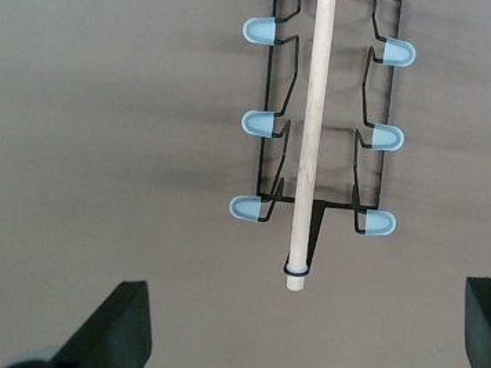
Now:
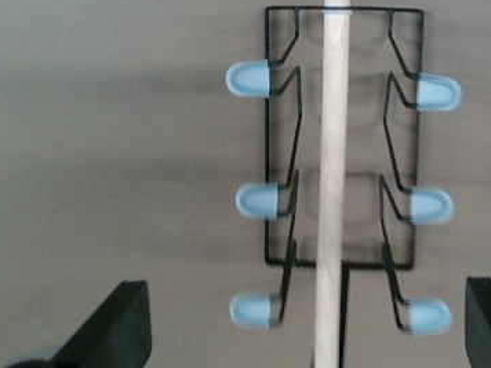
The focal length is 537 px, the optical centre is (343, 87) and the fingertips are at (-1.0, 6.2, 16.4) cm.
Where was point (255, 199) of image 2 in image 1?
[256, 121]
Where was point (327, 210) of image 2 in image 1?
[309, 128]
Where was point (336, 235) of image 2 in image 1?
[314, 150]
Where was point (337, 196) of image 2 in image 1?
[317, 118]
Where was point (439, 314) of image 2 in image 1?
[388, 223]
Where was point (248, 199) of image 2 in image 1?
[251, 121]
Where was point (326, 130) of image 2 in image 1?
[313, 70]
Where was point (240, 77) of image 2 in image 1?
[253, 29]
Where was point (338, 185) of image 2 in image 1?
[319, 110]
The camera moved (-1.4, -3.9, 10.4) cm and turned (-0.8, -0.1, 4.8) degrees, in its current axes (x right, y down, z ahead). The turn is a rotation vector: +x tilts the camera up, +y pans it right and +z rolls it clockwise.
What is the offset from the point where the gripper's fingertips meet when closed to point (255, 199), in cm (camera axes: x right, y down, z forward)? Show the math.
Match in image 1: (256, 121)
Lens distortion: small
Corrected for the turn = (256, 121) rotated by (0.8, 0.1, -4.8) degrees = (260, 121)
Shift in y = 121 - 199 = -78 px
Pixels from centre = 121 - 87 = 34 px
Depth = (focal length · move down - pixels from centre · move ahead) / shift = (537 · (-3.9) - 34 · 10.4) / (-78) = (-2094.3 - 353.6) / (-78) = -2447.9 / (-78) = 31.4 cm
Right of the camera = (x - centre x) · depth / focal length = (255 - 343) · 31.4 / 537 = -5.1 cm
Down from the camera = (y - centre y) · depth / focal length = (199 - 87) · 31.4 / 537 = 6.5 cm
From the fingertips = (right, down, depth) - fingertips = (-5.1, 6.5, 31.4) - (-1.0, 6.2, 16.4) = (-4.1, 0.3, 15.0) cm
Between the fingers? no
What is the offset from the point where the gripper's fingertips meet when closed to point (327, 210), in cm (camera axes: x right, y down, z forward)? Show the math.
Match in image 1: (309, 128)
Lens distortion: small
Corrected for the turn = (309, 128) rotated by (0.8, 0.1, -4.8) degrees = (313, 123)
Shift in y = 123 - 210 = -87 px
Pixels from centre = 123 - 87 = 36 px
Depth = (focal length · move down - pixels from centre · move ahead) / shift = (537 · (-3.9) - 36 · 10.4) / (-87) = (-2094.3 - 374.4) / (-87) = -2468.7 / (-87) = 28.4 cm
Right of the camera = (x - centre x) · depth / focal length = (327 - 343) · 28.4 / 537 = -0.8 cm
Down from the camera = (y - centre y) · depth / focal length = (210 - 87) · 28.4 / 537 = 6.5 cm
From the fingertips = (right, down, depth) - fingertips = (-0.8, 6.5, 28.4) - (-1.0, 6.2, 16.4) = (0.2, 0.3, 12.0) cm
Between the fingers? no
